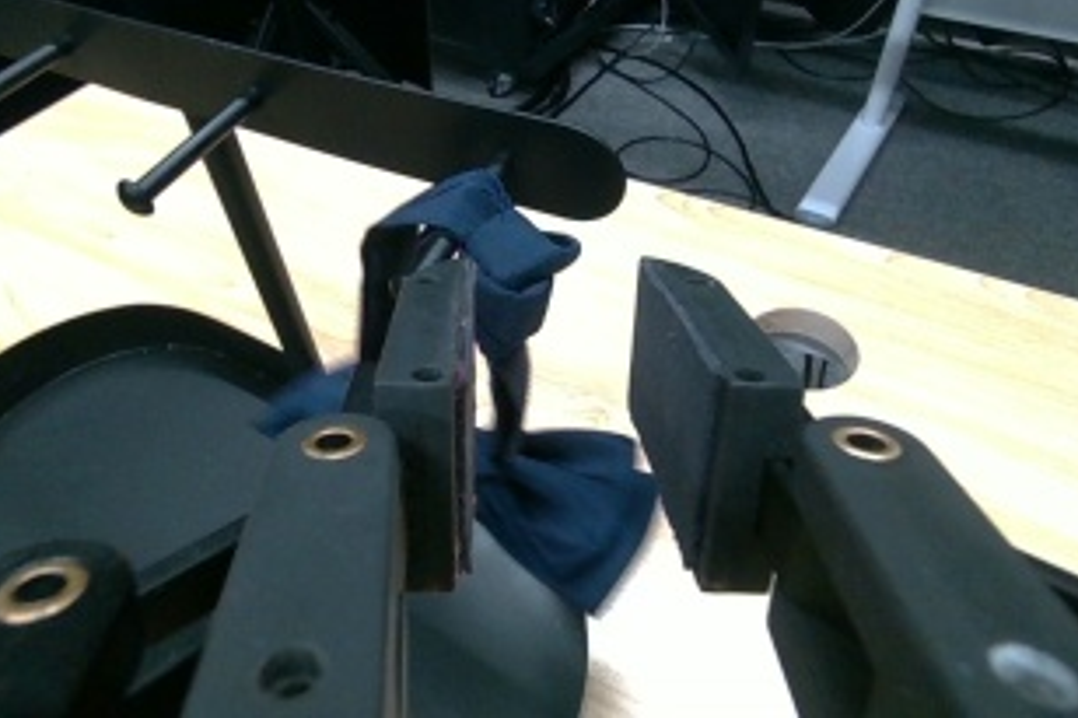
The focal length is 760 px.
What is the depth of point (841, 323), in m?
0.351
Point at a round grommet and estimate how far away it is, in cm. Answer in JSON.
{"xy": [803, 341], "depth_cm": 36.1}
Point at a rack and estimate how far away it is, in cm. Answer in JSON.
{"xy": [278, 78], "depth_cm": 17.3}
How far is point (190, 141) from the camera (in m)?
0.168
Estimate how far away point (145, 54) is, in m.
0.191
